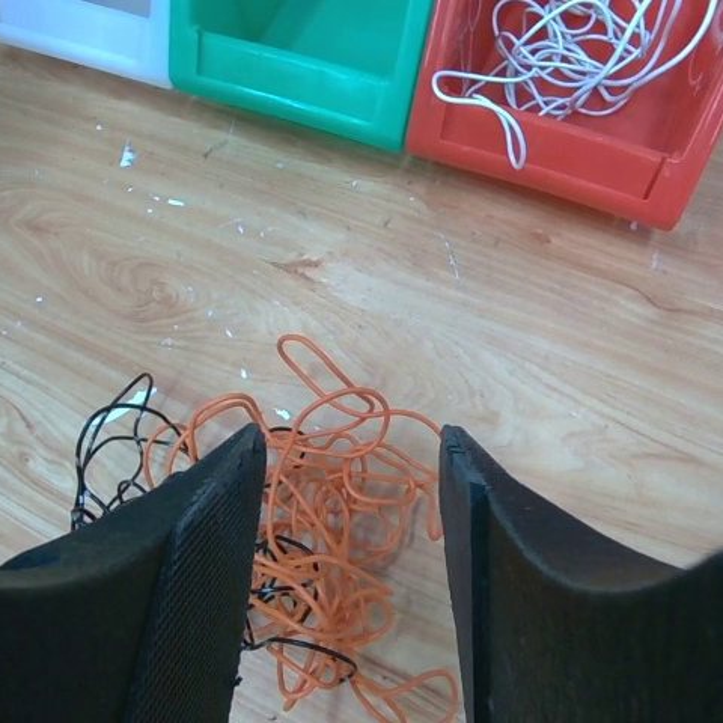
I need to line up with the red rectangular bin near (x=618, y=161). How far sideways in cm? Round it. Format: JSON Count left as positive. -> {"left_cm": -10}
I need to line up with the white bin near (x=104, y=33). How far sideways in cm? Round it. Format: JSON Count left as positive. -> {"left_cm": 13}
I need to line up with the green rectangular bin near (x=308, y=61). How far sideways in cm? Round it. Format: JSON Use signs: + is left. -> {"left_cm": 3}
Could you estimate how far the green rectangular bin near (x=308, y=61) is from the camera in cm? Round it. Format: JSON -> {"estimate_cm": 29}
